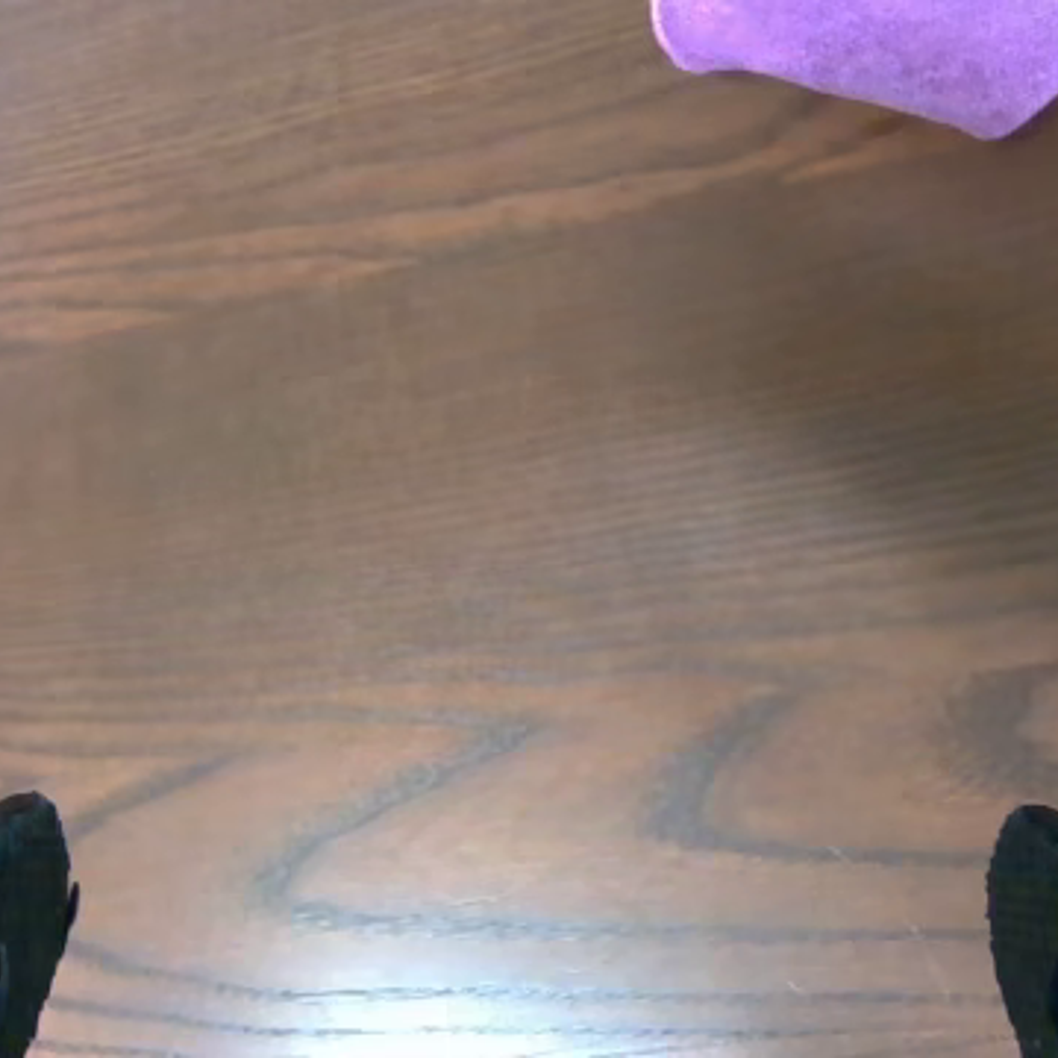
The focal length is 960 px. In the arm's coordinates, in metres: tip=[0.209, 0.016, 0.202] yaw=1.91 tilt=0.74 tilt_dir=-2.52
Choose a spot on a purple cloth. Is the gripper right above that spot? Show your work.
Purple cloth: pixel (968, 63)
Going straight down, the gripper lands at: (687, 826)
Gap right in the image ~ 0.098 m
Gap up in the image ~ 0.223 m
Image right, in the arm's axes = (cos(yaw), sin(yaw)) = (cos(1.91), sin(1.91)) = (-0.333, 0.943)
Image up, in the arm's axes = (-sin(yaw), cos(yaw)) = (-0.943, -0.333)
Move = gap right * image right + gap up * image up = 0.098 * (-0.333, 0.943) + 0.223 * (-0.943, -0.333) = (-0.243, 0.018) m
Goal = tip + move = (0.209, 0.016) + (-0.243, 0.018) = (-0.034, 0.034) m
Distance to move = sqrt((-0.243)**2 + 0.018**2) = 0.244 m
Lined up (within 0.02 m)? 0.244 >= 0.02, so no
